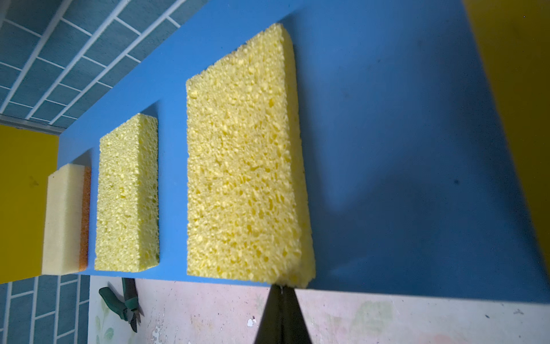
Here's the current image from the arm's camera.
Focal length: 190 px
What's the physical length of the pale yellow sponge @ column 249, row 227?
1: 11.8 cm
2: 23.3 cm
1
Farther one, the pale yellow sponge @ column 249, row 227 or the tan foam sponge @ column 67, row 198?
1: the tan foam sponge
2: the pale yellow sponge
1
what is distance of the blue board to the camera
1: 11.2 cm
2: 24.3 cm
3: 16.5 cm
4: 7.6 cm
4
